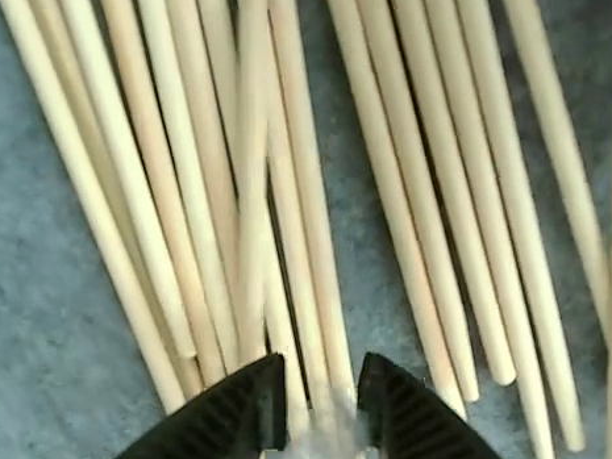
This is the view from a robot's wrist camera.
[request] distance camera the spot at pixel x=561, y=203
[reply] Roughly 5.3 inches from the viewpoint.
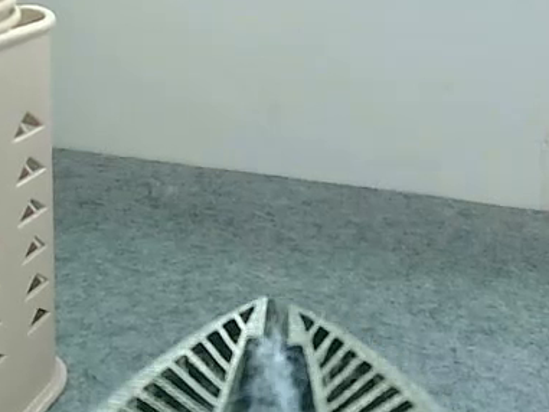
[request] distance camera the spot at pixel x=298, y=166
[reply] Roughly 19.0 inches from the viewpoint.
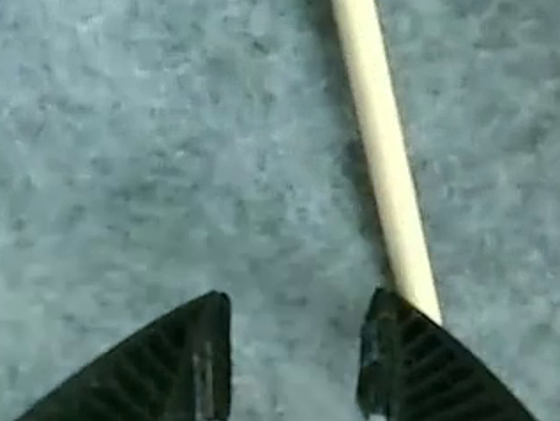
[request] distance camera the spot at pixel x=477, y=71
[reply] Roughly 4.7 inches from the viewpoint.
